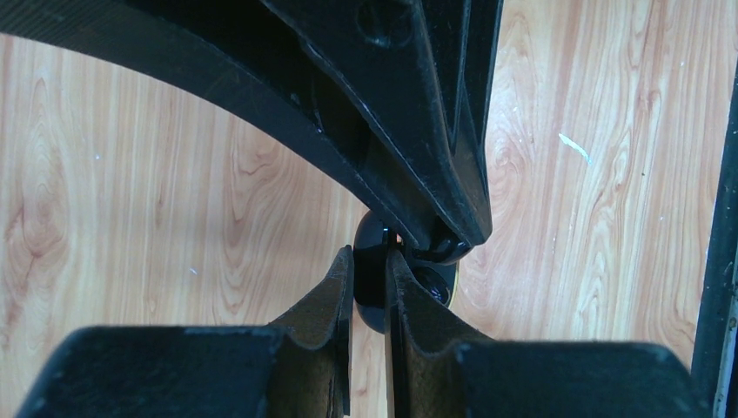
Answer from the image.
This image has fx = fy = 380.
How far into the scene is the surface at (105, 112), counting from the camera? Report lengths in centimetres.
31.3 centimetres
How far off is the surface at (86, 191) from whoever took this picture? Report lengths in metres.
0.317 metres
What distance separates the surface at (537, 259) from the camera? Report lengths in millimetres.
298 millimetres
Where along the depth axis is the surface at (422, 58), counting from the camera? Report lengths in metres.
0.061 metres
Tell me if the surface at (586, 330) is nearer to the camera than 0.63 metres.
yes
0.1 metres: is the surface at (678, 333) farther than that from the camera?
yes
